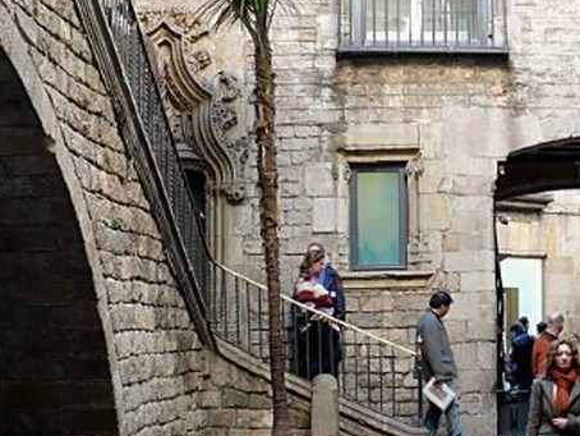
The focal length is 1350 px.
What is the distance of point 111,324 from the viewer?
9641 millimetres

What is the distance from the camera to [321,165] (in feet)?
52.0

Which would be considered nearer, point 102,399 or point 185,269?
point 102,399

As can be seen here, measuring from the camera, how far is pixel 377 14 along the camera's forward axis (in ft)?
53.4

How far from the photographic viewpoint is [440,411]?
13.8 meters

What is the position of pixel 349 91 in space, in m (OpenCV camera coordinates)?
(0.70, -1.50, 15.94)

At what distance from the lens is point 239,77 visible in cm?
1592

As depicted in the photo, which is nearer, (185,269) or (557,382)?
(557,382)

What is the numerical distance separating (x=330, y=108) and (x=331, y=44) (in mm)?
775

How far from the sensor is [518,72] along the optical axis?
625 inches

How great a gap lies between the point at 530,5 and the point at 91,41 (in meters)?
7.79

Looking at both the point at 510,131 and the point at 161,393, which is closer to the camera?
the point at 161,393

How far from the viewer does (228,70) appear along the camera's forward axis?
52.2 ft

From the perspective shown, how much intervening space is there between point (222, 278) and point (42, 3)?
638 centimetres

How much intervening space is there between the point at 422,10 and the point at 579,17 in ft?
6.22

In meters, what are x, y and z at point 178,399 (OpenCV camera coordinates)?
(-0.96, 1.57, 11.79)

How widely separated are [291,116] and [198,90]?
3.71 feet

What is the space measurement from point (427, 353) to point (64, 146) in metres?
5.89

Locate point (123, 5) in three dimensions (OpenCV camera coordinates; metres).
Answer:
(-1.31, -1.68, 10.83)

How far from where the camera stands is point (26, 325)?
952 centimetres

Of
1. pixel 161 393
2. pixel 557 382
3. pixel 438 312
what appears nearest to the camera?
pixel 557 382

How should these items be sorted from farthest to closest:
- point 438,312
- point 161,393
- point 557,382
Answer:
1. point 438,312
2. point 161,393
3. point 557,382

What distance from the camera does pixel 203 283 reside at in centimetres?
1293
